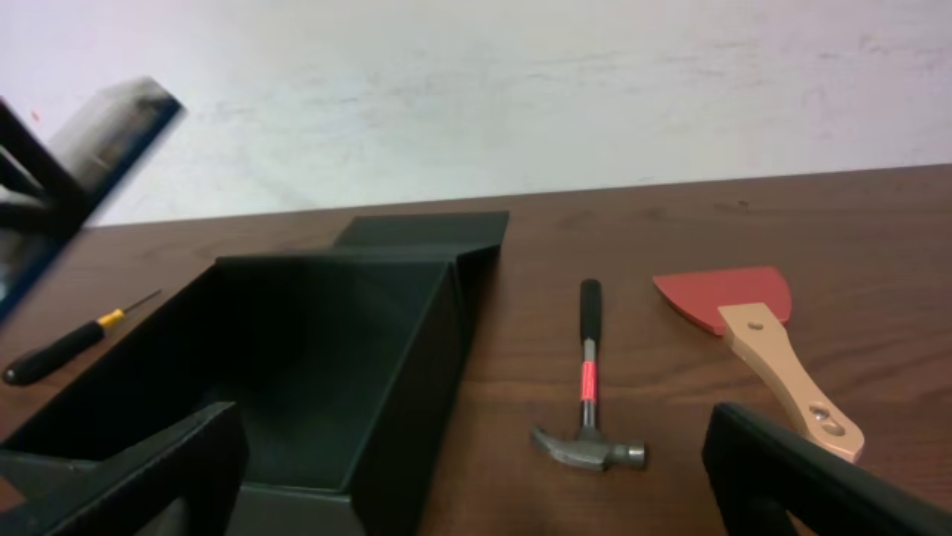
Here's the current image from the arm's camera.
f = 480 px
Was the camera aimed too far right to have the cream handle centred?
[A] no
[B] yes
[A]
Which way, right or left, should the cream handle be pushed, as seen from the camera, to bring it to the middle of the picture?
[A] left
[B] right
[A]
